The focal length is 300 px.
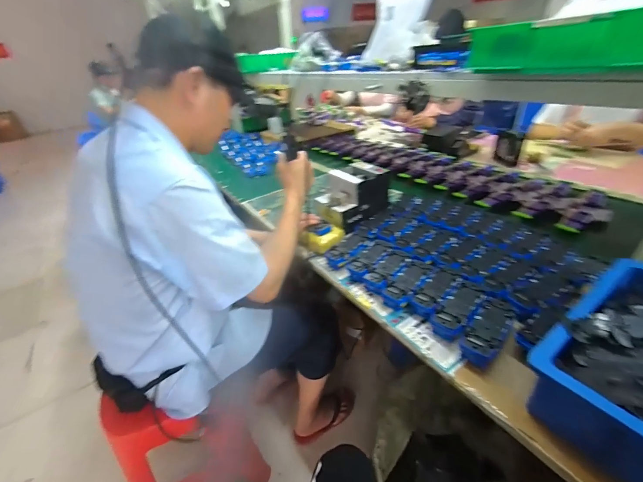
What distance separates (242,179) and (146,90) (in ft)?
2.46

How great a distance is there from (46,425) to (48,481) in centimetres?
22.0

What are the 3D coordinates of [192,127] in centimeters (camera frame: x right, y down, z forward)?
(-25.9, -22.6, 58.8)

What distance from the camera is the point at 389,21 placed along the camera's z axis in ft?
2.94

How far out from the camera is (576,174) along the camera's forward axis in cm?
158.0

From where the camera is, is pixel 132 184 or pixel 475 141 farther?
pixel 475 141

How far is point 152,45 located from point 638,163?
1.82 meters

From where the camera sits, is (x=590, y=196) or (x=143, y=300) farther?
(x=590, y=196)

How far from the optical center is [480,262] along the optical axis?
2.134ft

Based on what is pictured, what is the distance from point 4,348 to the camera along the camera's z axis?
1.43 m

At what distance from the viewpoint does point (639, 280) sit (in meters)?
0.49

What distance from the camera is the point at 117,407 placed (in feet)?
2.23

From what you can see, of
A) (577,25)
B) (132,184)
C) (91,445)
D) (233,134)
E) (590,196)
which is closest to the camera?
(132,184)

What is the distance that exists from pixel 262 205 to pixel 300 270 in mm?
277

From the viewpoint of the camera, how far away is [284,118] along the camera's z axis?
2.23 meters

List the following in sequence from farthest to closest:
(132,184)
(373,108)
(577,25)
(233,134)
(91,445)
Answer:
1. (373,108)
2. (233,134)
3. (91,445)
4. (577,25)
5. (132,184)

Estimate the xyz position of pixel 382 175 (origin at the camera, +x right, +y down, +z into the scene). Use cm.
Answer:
(16.5, -17.9, 82.6)

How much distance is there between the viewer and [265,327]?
76.8cm

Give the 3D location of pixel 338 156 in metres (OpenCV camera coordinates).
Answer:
(0.075, -0.392, 1.399)

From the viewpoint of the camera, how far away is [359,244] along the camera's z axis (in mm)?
750

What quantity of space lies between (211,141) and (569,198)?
0.97 meters

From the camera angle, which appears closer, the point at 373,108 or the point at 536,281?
the point at 536,281

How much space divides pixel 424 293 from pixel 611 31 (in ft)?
1.65
